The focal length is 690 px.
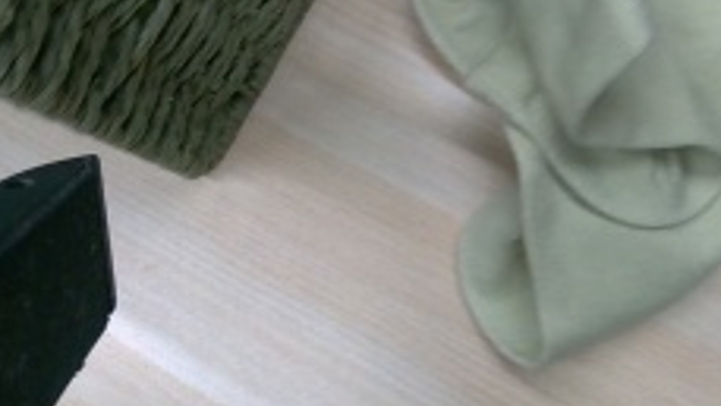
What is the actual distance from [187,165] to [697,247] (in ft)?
0.472

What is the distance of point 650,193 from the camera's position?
19.1 centimetres

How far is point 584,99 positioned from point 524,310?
6.1 cm

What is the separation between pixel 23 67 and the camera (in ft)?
0.382

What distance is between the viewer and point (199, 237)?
8.41 inches

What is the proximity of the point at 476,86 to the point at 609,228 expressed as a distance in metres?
0.056

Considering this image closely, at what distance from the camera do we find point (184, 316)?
0.697ft

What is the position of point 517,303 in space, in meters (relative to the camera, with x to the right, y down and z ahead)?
(0.045, 0.028, 0.196)

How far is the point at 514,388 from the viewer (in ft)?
0.637

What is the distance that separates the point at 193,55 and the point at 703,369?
0.158m

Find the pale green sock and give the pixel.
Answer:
[606, 77]

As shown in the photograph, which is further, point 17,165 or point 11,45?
point 17,165

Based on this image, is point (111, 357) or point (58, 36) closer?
point (58, 36)

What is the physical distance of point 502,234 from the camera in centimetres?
19.8

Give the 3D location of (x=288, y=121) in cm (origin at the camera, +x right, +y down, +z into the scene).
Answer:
(-2.2, -2.6, 21.2)

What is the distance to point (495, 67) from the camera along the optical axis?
202 millimetres

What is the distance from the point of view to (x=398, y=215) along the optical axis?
0.203 m
